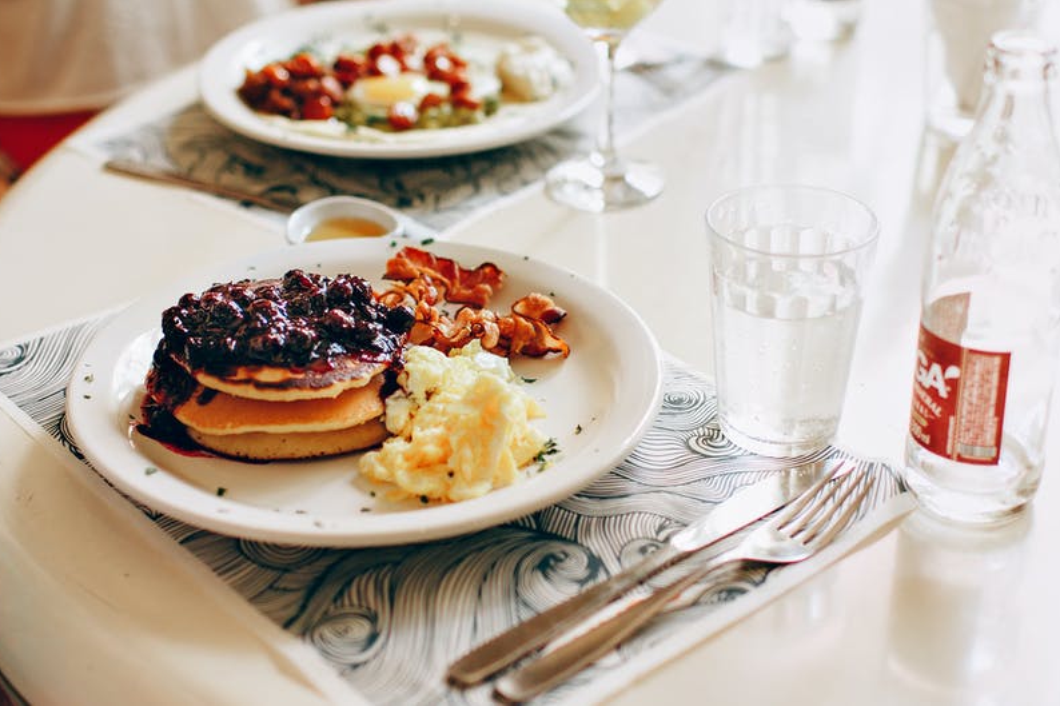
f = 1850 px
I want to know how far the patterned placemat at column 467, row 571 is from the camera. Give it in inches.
30 in

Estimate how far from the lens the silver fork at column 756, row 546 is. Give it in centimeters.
77 cm

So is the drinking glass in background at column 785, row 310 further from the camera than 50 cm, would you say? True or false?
True

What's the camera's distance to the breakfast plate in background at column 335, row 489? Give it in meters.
0.80 m

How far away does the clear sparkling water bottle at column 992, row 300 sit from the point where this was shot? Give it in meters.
0.82 m

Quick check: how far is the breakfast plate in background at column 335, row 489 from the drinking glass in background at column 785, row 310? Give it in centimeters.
21 cm

